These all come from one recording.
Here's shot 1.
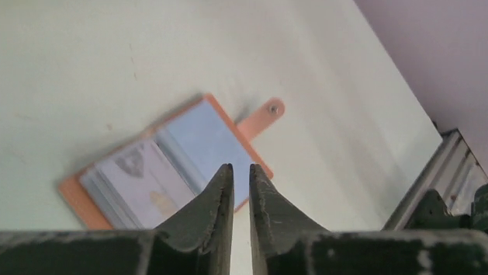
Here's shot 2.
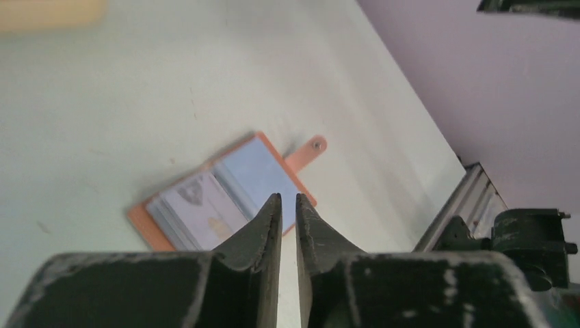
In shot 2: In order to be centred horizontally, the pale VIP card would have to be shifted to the right.
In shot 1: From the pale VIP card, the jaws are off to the right as seen in the photo.
